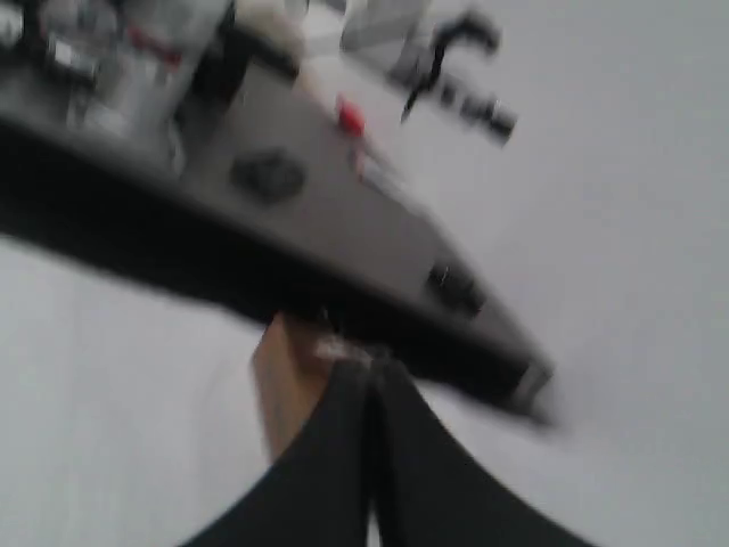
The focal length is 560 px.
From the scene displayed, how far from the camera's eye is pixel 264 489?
0.074 metres

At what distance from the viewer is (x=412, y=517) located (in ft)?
0.217

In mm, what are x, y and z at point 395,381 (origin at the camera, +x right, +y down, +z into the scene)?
(6, 25, 106)

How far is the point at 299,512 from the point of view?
0.068 meters

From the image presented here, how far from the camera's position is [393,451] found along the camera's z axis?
84mm

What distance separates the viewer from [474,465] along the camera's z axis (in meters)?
0.078

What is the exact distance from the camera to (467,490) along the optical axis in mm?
72

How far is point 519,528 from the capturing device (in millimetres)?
63

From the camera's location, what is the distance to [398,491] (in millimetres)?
74

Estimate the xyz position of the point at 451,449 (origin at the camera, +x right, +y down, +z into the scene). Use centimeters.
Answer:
(1.3, 2.9, 8.3)
